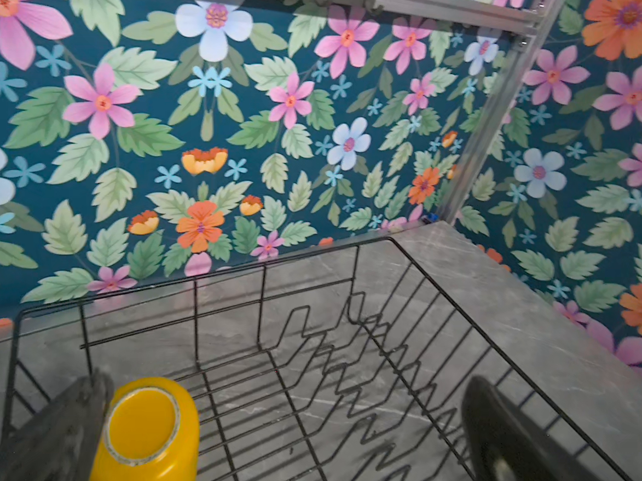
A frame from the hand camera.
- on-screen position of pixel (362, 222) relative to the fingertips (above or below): Above.
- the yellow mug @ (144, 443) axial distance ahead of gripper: 9.4 cm.
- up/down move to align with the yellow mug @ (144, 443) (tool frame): Down: 17.5 cm.
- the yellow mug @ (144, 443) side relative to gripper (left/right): Left.
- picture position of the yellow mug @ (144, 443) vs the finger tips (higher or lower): Lower.
